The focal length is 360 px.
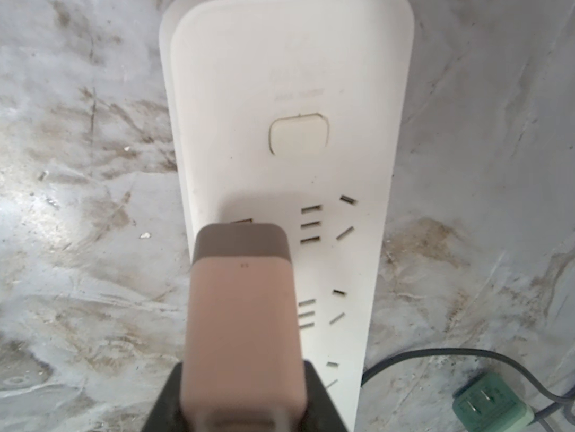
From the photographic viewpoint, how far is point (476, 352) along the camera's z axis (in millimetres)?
278

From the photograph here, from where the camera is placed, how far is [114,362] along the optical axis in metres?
0.171

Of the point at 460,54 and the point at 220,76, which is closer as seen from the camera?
the point at 220,76

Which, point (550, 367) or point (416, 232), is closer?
point (416, 232)

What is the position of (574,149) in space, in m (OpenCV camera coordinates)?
(0.148, -0.034, 0.205)

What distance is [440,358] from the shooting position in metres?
0.270

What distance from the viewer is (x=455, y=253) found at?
8.49 inches

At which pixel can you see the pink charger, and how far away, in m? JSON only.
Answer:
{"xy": [240, 302], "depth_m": 0.080}

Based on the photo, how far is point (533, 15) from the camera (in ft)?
0.502

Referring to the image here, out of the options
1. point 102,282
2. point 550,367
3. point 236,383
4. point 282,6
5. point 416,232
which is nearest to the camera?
point 236,383

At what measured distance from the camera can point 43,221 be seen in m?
0.124

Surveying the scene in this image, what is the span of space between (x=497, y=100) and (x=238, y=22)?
134 mm

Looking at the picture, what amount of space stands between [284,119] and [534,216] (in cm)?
18.4

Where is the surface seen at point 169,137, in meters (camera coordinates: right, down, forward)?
(-0.044, -0.027, 0.125)

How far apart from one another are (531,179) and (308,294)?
0.466 ft

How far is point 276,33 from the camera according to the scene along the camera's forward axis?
0.306 ft

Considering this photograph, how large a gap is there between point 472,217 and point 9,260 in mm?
219

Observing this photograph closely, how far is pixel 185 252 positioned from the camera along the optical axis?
0.503 ft
